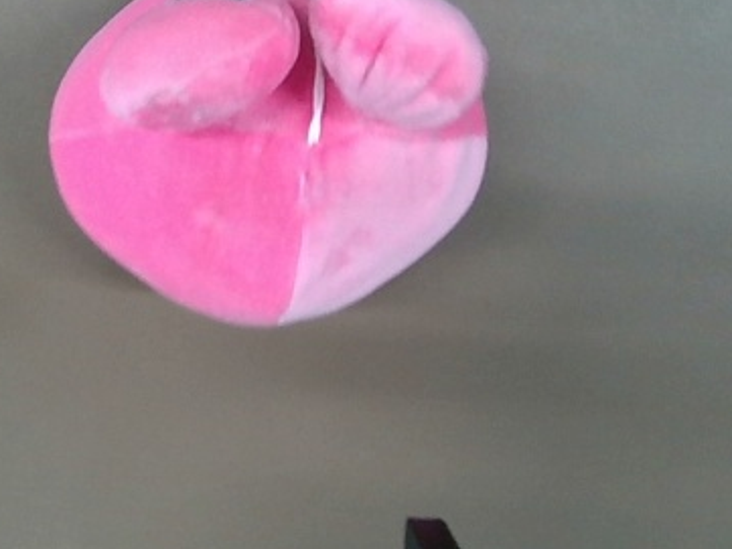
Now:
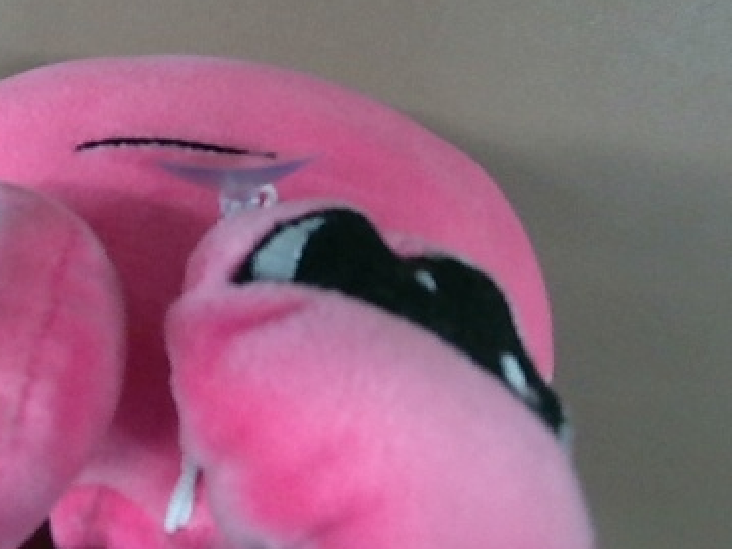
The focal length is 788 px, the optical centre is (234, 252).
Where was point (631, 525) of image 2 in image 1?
[555, 290]
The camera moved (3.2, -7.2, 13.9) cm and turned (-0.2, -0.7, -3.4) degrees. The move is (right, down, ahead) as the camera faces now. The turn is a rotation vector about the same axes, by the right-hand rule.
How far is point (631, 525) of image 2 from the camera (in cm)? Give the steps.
In image 1: (555, 290)
Lens distortion: small
Corrected for the turn = (555, 290) rotated by (0.2, 0.7, 3.4) degrees = (563, 307)
Parallax in y = 307 - 525 = -218 px
Pixels from centre = 307 - 252 = 55 px
Depth = (focal length · move down - pixels from centre · move ahead) / parallax = (788 · (-7.2) - 55 · 13.9) / (-218) = (-5673.6 - 764.5) / (-218) = -6438.1 / (-218) = 29.5 cm
